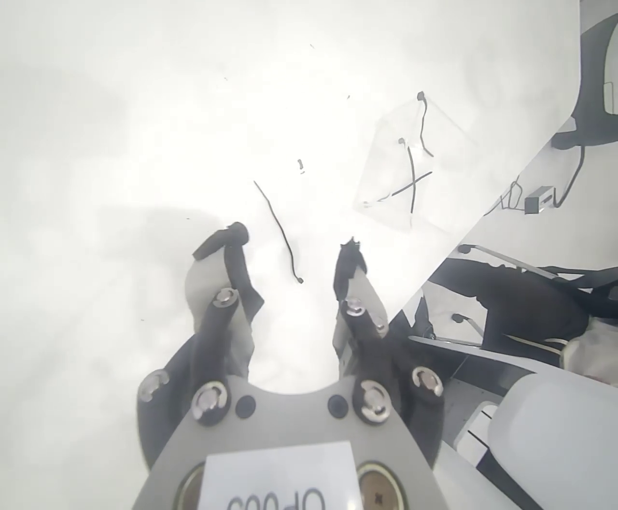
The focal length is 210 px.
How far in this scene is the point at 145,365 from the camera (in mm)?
157

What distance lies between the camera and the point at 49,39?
0.113 meters

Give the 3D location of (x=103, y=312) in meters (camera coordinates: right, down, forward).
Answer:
(-0.128, 0.039, 0.142)

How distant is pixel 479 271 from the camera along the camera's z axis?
0.797 m

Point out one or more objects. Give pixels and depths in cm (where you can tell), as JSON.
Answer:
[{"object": "clear plastic pouch", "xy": [381, 166]}, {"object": "single zip tie", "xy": [282, 230]}, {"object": "small black fragment", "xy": [301, 165], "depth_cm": 18.3}]

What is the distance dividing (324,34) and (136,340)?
0.274m

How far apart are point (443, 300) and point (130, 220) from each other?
170.3 cm

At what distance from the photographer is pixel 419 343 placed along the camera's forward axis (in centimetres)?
63.6

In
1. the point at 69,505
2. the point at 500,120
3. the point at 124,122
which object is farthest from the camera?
the point at 500,120

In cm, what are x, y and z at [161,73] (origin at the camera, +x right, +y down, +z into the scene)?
(-8.5, -11.3, 13.5)

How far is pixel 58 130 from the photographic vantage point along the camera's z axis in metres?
0.120

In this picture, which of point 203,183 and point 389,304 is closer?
point 203,183

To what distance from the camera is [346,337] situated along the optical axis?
81 mm

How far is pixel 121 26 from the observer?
4.87 inches

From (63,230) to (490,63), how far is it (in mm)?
454

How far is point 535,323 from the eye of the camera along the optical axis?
0.741 meters

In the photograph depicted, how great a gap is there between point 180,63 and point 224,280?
0.147 metres

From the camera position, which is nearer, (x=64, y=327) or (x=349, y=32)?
(x=64, y=327)
